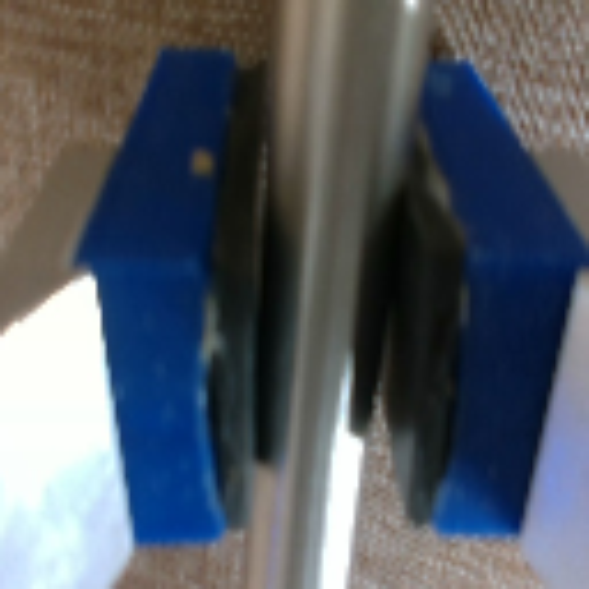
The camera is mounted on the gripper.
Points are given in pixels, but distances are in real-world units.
direct distance the spot at <20, 108>–the spot at <16, 181>: 2.4 cm
measured distance the spot at <16, 98> to the spot at <34, 140>: 1.4 cm
point-to-point distance the spot at <20, 163>–the spot at <6, 34>: 3.9 cm
